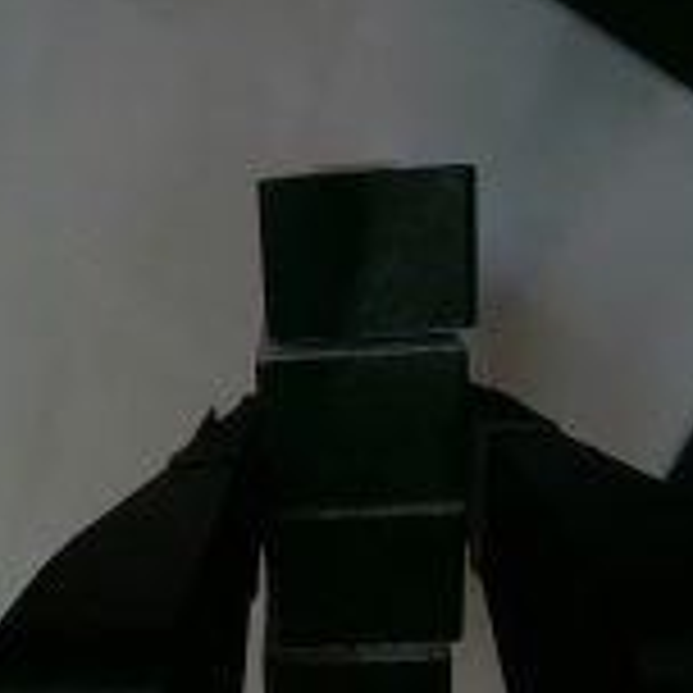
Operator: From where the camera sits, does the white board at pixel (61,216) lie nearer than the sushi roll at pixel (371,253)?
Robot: Nope
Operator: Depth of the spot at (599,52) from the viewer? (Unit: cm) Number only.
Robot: 20.9
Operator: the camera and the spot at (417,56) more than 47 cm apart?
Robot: Nope
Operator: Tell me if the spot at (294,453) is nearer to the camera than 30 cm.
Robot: Yep
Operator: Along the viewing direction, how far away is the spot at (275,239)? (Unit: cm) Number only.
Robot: 11.9
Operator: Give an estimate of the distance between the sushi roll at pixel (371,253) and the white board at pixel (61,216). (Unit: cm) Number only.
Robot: 18.5
